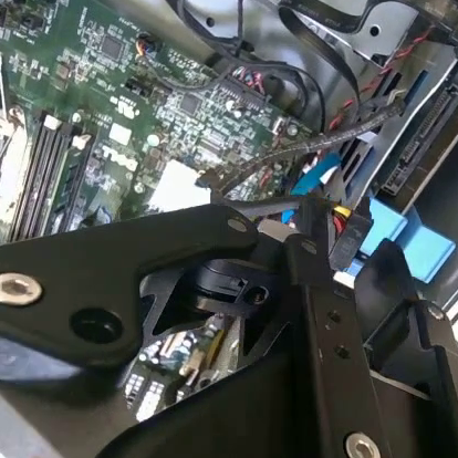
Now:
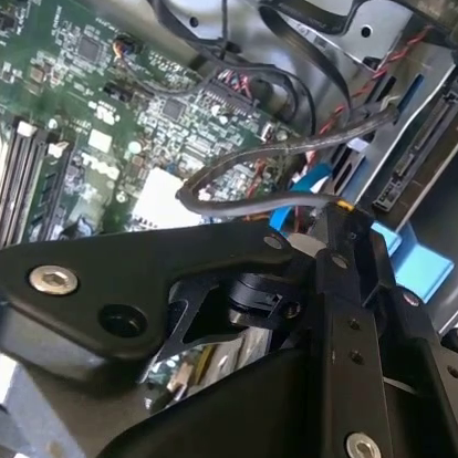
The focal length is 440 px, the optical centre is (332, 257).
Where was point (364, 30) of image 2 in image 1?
[373, 29]
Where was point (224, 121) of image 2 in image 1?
[237, 115]
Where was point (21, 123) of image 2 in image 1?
[48, 117]
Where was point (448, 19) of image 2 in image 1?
[451, 19]
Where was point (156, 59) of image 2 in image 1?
[175, 56]
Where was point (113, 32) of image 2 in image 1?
[135, 31]
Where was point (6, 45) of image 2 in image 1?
[34, 44]
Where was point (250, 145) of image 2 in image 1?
[262, 138]
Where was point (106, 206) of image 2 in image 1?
[124, 196]
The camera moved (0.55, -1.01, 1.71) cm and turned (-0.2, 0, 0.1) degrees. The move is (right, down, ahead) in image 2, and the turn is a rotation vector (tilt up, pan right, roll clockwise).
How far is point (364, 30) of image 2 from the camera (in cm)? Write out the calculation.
In image 1: (373, 29)
Lens distortion: small
Without the rotation = (373, 29) rotated by (0.2, 0, -0.1) degrees = (373, 27)
Disparity in x = 373 − 364 = 9 px, too small to triangulate
Depth ≈ 20.5 cm
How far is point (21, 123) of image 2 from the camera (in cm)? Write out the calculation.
In image 1: (48, 117)
Lens distortion: too large to triangulate
Depth ≈ 28.0 cm
